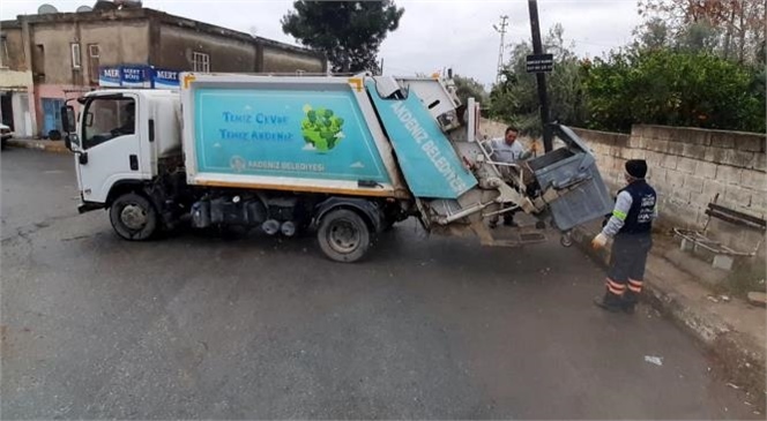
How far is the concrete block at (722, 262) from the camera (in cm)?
518.0
